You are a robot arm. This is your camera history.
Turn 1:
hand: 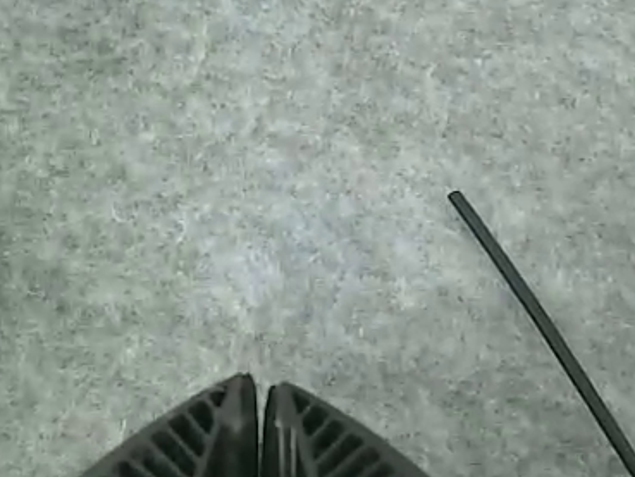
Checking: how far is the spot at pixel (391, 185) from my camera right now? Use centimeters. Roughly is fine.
24
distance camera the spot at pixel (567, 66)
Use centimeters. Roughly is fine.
26
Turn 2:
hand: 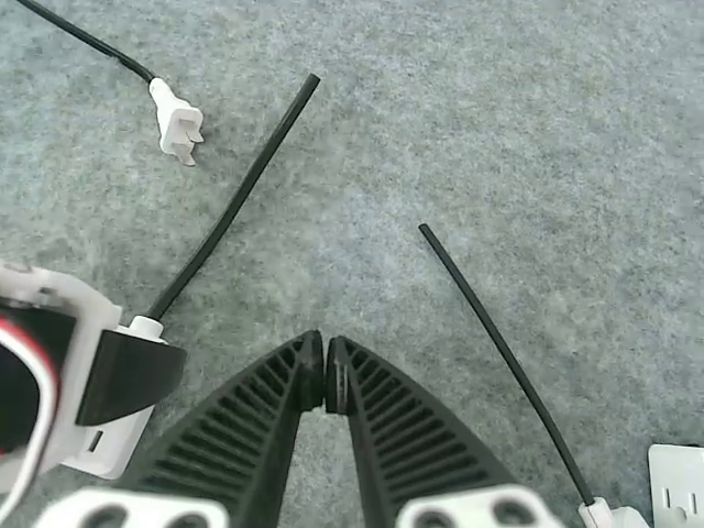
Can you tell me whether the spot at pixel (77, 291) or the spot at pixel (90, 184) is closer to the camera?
spot at pixel (77, 291)
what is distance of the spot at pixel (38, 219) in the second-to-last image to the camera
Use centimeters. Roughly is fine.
22
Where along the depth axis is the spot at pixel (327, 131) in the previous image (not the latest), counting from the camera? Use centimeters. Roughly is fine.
24
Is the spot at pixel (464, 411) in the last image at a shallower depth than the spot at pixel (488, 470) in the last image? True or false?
false
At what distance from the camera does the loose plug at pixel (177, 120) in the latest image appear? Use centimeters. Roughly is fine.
22
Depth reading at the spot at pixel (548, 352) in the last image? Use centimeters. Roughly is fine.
22
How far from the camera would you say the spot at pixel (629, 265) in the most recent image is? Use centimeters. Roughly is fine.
25
